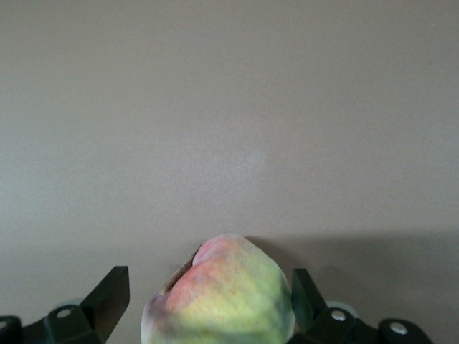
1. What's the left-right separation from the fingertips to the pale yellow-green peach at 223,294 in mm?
7 millimetres right
